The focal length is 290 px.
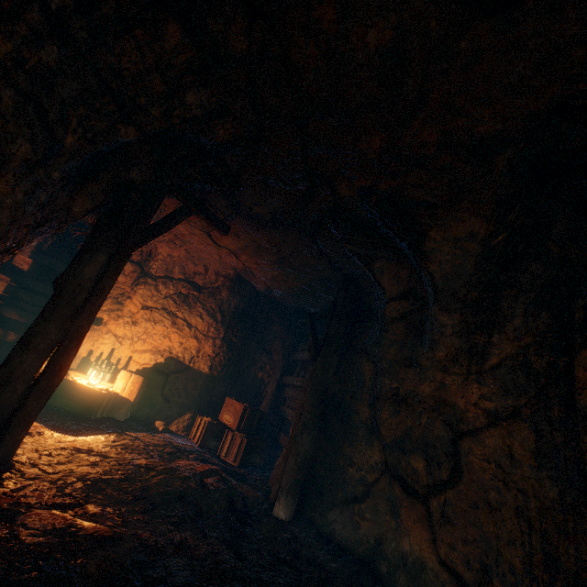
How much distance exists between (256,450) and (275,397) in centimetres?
181

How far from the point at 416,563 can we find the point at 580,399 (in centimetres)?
257

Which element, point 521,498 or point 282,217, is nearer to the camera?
point 521,498

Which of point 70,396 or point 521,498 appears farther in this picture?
point 70,396

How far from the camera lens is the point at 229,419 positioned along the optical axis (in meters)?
7.27

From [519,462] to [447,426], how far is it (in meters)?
0.73

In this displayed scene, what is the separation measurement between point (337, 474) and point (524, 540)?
3.18 m

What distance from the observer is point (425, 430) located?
11.7ft

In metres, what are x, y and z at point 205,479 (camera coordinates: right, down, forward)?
(-1.46, 3.09, 4.89)

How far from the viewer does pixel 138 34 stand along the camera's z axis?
8.84 feet

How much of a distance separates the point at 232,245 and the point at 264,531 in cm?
519

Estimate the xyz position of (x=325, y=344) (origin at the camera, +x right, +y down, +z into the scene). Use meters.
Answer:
(0.63, 1.02, 5.88)

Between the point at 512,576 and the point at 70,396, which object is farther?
the point at 70,396

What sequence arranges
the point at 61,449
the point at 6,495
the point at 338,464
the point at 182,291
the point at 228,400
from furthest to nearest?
1. the point at 182,291
2. the point at 228,400
3. the point at 338,464
4. the point at 61,449
5. the point at 6,495

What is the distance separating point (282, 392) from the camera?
354 inches

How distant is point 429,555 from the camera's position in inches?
126

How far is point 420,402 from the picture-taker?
371cm

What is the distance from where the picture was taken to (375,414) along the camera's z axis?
486 cm

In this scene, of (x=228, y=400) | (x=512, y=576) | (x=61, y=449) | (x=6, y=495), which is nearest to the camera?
(x=512, y=576)

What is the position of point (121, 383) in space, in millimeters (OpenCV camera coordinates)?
(-4243, 2229, 7242)

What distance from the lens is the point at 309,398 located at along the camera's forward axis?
18.2 feet

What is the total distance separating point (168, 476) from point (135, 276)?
5.68 metres

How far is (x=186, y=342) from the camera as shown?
848cm
